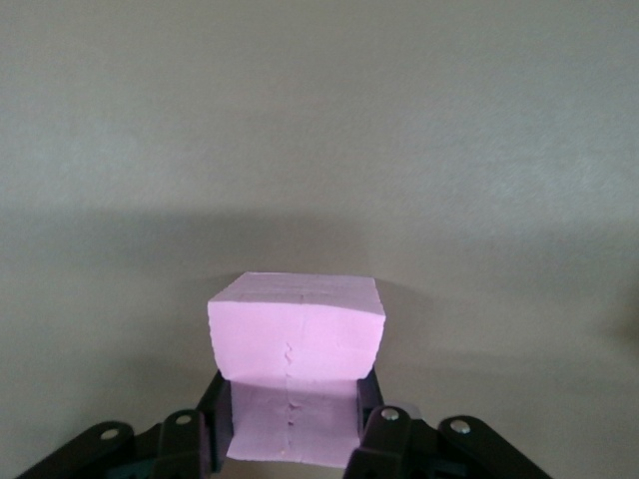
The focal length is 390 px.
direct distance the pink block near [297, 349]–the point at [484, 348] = 11 cm
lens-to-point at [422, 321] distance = 19 cm
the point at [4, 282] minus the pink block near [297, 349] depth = 7 cm
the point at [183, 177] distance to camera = 19 cm
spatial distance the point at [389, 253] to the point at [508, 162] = 7 cm
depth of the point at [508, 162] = 18 cm
